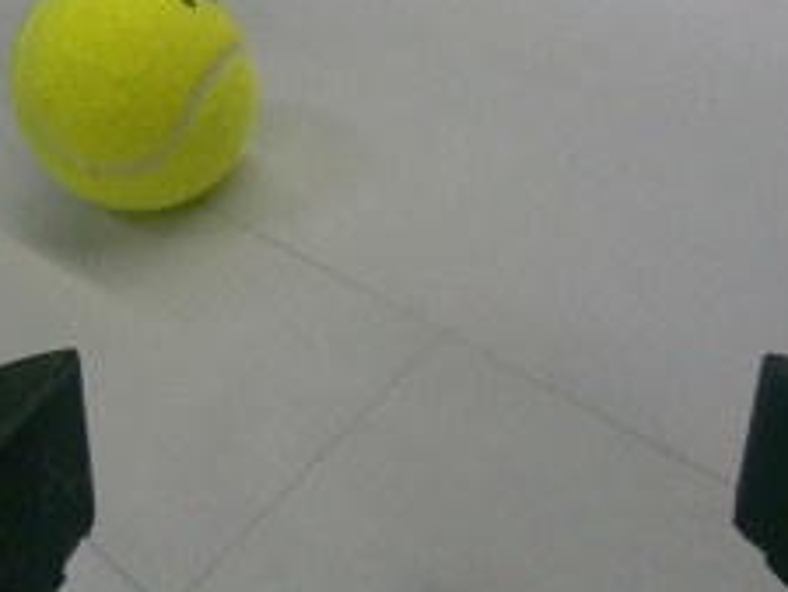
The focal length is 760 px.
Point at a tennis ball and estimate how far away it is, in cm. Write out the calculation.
Location: (127, 68)
Edge pixels: (8, 84), (250, 84)
Apparent size = 250 - 8 = 242 px
Physical size ≈ 6.3 cm
Depth = focal length × physical size / apparent size = 760 × 6.3 / 242 = 19.8 cm
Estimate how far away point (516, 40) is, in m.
0.289
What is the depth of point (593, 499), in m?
0.160
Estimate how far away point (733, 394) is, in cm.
17.6
